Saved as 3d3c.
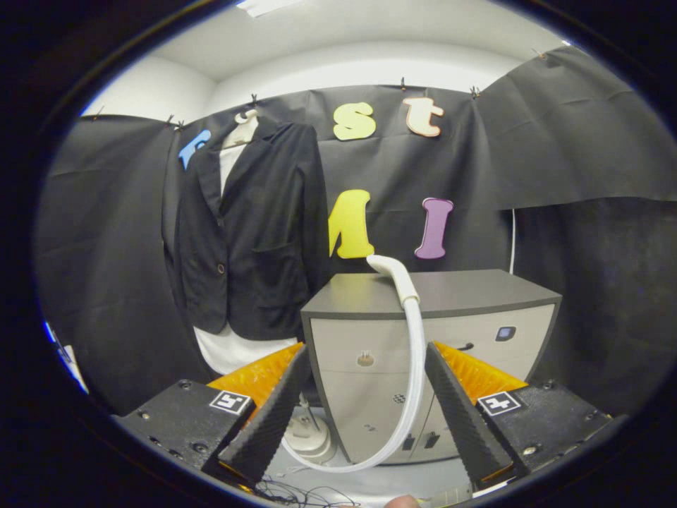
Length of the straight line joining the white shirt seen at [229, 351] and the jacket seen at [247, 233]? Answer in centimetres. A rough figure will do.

36 cm

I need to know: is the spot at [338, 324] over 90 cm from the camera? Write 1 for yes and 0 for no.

0

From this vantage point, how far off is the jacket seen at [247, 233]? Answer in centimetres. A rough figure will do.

51 cm

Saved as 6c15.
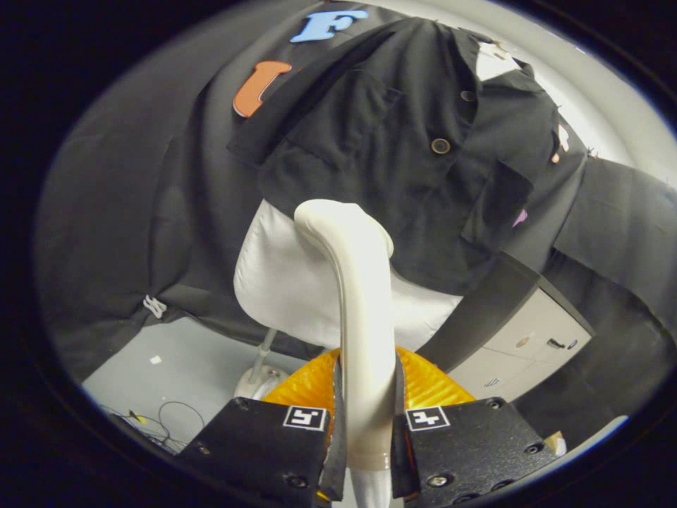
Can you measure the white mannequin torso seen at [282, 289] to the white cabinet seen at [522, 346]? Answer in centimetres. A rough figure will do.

42 cm

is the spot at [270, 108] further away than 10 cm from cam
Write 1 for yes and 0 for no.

1

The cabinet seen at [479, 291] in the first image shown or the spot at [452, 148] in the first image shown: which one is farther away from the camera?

The spot at [452, 148] in the first image shown

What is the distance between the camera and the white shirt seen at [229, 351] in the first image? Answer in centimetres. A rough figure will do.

51 cm

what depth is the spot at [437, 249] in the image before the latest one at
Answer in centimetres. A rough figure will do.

95 cm

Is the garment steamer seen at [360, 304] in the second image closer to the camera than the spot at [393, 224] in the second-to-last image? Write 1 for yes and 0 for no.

1

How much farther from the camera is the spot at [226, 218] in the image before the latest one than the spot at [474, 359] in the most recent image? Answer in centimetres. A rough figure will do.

23 cm

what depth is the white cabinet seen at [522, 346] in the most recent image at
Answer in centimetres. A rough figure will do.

28 cm

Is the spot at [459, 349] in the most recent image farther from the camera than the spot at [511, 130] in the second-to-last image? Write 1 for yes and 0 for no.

0

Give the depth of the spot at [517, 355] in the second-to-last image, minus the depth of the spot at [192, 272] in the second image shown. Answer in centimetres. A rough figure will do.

-57 cm

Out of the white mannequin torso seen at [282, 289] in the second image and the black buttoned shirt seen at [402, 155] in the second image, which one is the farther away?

The white mannequin torso

